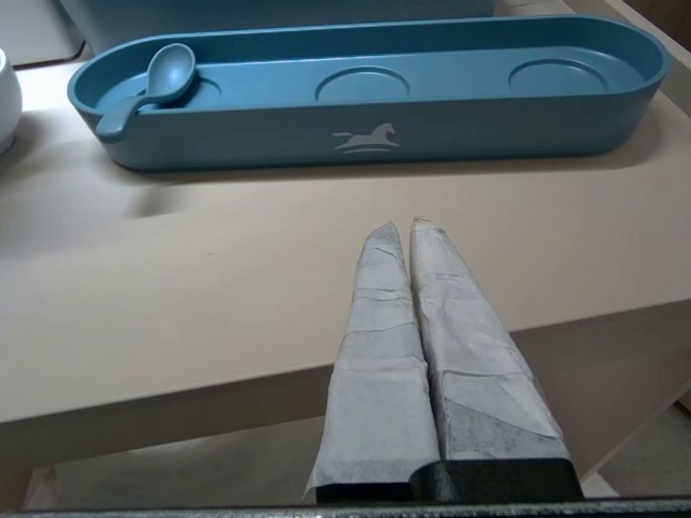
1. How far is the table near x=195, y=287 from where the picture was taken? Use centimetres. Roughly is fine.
27
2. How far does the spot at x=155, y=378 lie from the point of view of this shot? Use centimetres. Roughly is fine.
24
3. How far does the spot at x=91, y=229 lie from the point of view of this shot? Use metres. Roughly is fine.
0.31
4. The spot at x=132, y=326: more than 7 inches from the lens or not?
yes
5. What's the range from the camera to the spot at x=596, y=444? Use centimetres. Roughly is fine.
55
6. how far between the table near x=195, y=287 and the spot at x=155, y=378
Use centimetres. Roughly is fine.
6
